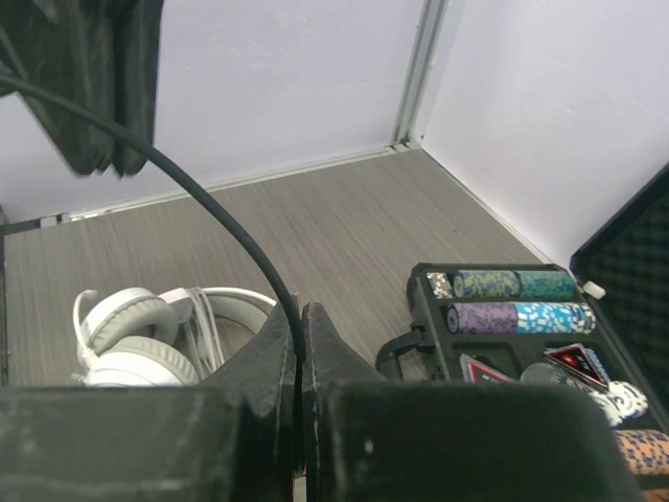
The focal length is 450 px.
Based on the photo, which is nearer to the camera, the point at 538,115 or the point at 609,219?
the point at 609,219

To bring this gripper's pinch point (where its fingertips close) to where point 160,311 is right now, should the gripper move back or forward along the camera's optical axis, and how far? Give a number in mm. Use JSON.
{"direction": "forward", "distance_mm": 297}

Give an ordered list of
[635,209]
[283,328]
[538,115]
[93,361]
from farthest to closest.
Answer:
[538,115] > [635,209] > [93,361] > [283,328]

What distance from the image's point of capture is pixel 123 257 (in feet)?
1.95

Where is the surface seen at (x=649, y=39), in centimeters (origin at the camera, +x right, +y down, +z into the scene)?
(35.4, -23.8, 52.8)

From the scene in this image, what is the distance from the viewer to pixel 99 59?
10.4 cm

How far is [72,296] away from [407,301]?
1.393ft

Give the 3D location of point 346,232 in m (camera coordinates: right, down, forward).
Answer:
(0.017, -0.027, 0.684)

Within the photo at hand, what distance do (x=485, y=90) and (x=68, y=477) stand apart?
807mm

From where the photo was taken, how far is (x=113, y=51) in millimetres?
107

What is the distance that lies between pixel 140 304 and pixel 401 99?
66.0 cm

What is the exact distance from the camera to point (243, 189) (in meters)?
0.73

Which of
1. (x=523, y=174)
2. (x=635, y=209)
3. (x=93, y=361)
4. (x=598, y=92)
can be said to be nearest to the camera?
(x=93, y=361)

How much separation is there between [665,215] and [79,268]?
0.70 metres

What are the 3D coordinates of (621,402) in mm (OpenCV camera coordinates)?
(292, 154, 472)

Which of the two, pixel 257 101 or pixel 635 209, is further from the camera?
pixel 257 101

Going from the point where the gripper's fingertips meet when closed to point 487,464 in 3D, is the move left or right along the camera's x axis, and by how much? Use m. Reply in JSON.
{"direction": "right", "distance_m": 0.022}

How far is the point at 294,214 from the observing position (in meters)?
0.70

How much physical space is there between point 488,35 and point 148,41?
71.7cm

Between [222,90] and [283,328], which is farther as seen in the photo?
[222,90]

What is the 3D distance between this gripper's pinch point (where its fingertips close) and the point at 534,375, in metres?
0.40

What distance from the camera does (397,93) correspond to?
877 millimetres

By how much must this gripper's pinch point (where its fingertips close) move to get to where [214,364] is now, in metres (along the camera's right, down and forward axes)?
(-0.103, 0.088, 0.275)

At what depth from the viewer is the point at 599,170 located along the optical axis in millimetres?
612

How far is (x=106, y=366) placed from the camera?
0.38 m

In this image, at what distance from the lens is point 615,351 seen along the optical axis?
51.9 centimetres

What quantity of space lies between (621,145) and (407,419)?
26.20 inches
